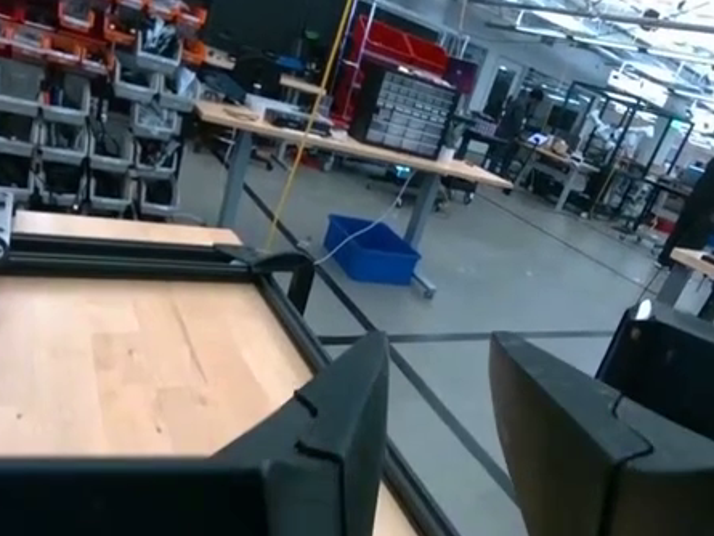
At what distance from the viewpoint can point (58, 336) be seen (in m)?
0.51

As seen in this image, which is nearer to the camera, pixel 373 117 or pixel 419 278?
pixel 373 117

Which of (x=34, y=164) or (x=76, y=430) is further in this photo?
(x=34, y=164)

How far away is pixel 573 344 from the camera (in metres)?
3.00

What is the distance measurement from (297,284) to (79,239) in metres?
0.28

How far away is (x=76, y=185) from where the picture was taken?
2.04m

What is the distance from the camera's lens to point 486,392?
7.412ft

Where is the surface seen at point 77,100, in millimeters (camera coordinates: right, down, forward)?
(-1023, -616, 1950)

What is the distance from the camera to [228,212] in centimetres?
276.1

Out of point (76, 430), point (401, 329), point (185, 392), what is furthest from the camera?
point (401, 329)

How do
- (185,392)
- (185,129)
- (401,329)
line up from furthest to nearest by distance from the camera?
(401,329) → (185,129) → (185,392)

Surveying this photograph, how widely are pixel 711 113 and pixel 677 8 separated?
105.9 centimetres

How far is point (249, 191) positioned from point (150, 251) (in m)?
3.17

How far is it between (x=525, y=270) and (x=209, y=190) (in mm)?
2451

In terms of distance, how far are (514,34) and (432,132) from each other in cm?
318.1

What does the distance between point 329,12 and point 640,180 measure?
350.0 centimetres

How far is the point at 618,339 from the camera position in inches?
73.88

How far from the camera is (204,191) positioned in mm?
3289

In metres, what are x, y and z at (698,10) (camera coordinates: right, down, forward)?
(3.258, -2.456, 4.711)

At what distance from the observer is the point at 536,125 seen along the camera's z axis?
17.730ft

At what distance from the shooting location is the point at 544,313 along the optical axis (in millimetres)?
3315

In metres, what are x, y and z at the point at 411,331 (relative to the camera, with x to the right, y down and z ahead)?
(0.275, 0.316, 2.587)

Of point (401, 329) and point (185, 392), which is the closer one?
point (185, 392)
